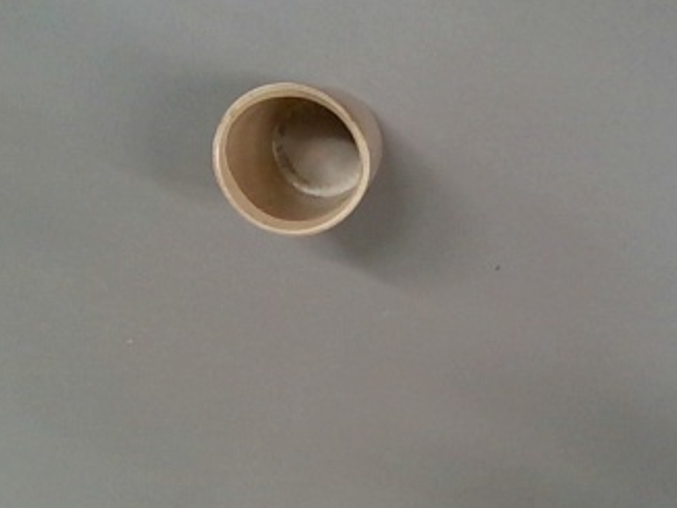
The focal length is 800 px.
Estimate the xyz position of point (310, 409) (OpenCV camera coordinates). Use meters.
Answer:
(-0.020, 0.114, 0.586)

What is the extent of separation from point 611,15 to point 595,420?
280mm

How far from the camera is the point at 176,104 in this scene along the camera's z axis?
552 millimetres

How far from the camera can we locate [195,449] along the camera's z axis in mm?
603

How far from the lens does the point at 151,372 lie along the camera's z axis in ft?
1.951

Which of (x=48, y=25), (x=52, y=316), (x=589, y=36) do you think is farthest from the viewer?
(x=52, y=316)

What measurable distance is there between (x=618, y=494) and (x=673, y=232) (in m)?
0.197

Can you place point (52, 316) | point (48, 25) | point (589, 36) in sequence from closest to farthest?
point (589, 36), point (48, 25), point (52, 316)

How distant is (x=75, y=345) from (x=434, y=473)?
28.0 cm

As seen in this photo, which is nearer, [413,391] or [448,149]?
[448,149]

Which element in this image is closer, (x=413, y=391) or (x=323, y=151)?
(x=323, y=151)

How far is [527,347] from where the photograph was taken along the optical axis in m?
0.557

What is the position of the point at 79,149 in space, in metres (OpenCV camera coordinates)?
(-0.179, -0.072, 0.567)

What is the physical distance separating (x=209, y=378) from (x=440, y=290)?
0.181m

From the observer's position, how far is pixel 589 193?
53.1 cm

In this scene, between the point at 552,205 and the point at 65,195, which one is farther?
the point at 65,195

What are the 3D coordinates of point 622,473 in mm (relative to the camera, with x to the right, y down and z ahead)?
(207, 160, 568)

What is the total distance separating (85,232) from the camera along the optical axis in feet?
1.898

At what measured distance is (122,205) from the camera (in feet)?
1.875

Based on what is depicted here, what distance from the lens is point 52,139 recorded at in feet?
1.862

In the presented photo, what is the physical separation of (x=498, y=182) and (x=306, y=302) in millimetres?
158

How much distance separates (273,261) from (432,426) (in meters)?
0.166

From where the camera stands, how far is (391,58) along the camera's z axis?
529 mm
